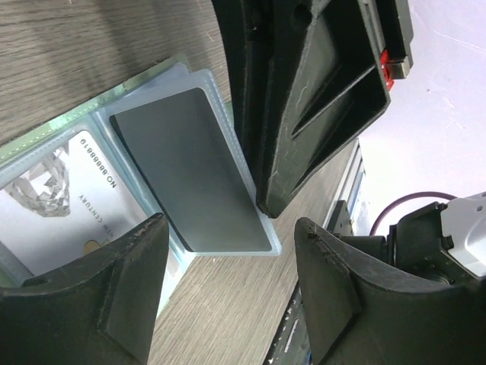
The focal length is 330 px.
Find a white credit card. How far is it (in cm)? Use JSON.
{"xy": [66, 208], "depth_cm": 12.6}
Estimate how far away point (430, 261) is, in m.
0.319
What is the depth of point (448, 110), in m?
0.551
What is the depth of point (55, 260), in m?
0.120
